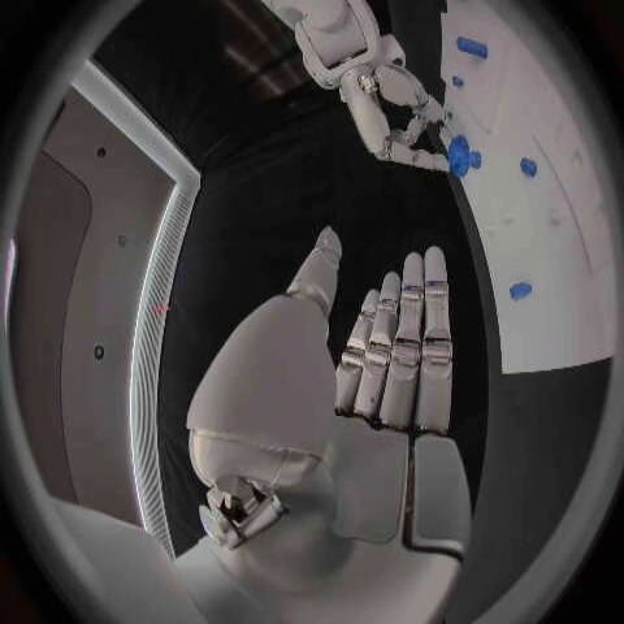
How far from the surface at (242,310) is the surface at (391,239)? Roughly is fine.
Answer: 714 millimeters
Please compute the straight-line distance between the surface at (167,263) and the surface at (281,138). Roughly is fine.
Answer: 1198 millimeters
Camera-wise, the surface at (256,174) or the surface at (284,265), which is closer?
Answer: The surface at (284,265)
What's the range from the camera to the surface at (391,239)? Roughly is fine.
Answer: 631 millimeters
Give the 3D distance separating the surface at (284,265) and the surface at (256,174). Roughly is fine.
Answer: 673 millimeters
what is distance of the surface at (202,146) to the camera
Roughly is fine.
Answer: 1062 millimeters
In terms of depth, which comes first from the camera: the surface at (242,310) or the surface at (167,263)?
Answer: The surface at (242,310)
